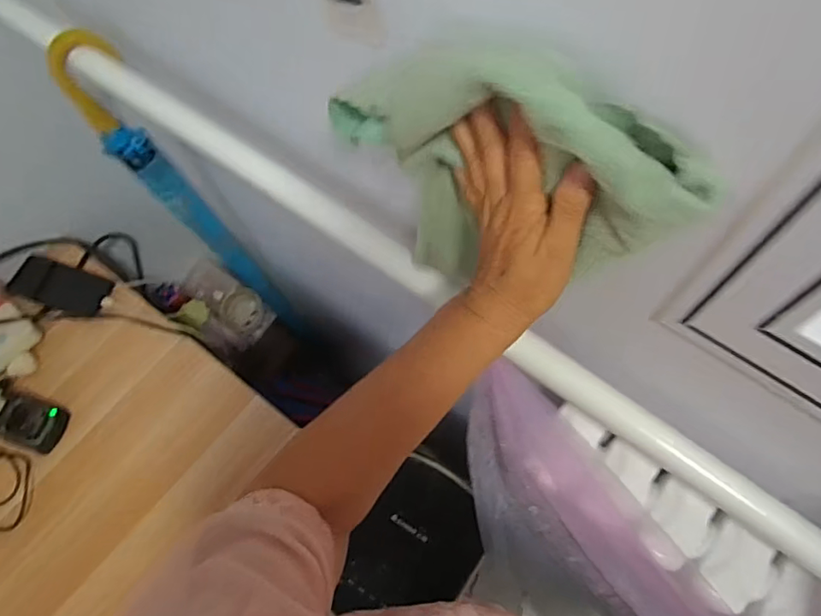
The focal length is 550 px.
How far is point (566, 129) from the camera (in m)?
0.35
